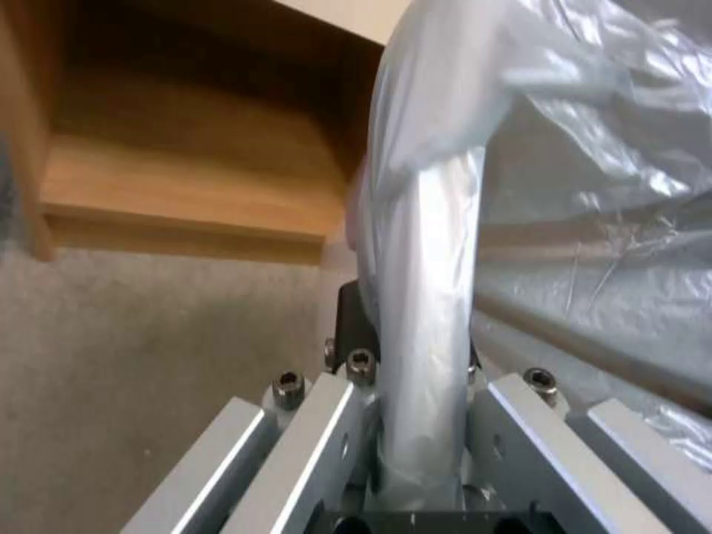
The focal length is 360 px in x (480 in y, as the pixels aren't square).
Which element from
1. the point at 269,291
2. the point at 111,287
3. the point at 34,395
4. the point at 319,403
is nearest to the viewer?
the point at 319,403

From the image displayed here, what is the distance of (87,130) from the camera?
399mm

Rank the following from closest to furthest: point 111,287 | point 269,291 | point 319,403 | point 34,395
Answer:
point 319,403 < point 34,395 < point 111,287 < point 269,291

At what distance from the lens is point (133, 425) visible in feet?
1.178

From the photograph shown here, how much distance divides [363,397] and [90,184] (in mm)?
404

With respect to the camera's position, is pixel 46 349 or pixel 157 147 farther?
pixel 157 147

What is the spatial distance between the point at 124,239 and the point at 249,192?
0.148 metres

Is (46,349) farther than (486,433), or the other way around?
(46,349)

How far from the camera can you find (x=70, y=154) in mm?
377

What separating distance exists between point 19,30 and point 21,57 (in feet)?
0.049

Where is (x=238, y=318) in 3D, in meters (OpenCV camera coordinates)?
(-0.150, 0.049, 0.459)

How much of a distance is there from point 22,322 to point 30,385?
52 mm

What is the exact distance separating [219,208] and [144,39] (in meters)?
0.245

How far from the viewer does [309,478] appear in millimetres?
70

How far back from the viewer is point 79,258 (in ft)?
1.326

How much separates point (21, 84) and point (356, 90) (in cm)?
43.7

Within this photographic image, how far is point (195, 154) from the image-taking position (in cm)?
45.3

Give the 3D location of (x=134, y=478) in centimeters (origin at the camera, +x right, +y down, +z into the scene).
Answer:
(-21.2, 15.1, 34.0)

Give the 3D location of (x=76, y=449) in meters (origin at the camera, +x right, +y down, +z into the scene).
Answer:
(-0.260, 0.127, 0.331)

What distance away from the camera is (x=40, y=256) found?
382 millimetres

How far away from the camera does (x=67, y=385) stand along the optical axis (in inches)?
13.77

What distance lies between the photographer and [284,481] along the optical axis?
2.70 inches

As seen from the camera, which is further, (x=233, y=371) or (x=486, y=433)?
(x=233, y=371)
